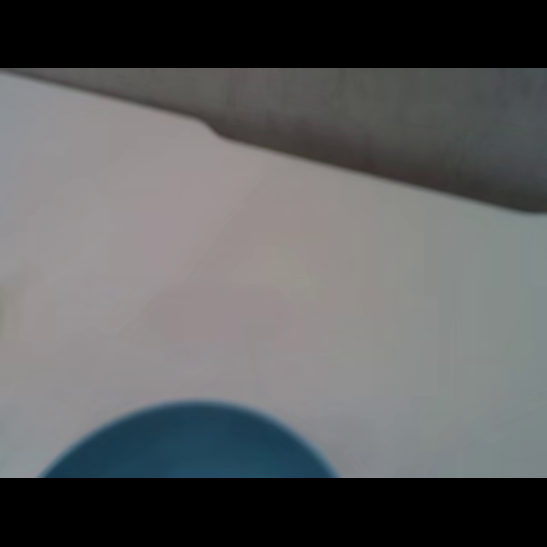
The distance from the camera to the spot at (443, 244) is 429 mm.
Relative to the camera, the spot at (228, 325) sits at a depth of 367 mm.
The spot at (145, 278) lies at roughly 399 mm from the camera.
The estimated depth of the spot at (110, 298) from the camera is 385 mm.
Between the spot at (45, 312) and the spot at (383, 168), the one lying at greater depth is the spot at (383, 168).
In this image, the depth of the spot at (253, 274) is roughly 403 mm.
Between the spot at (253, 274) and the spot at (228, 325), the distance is 53 mm.
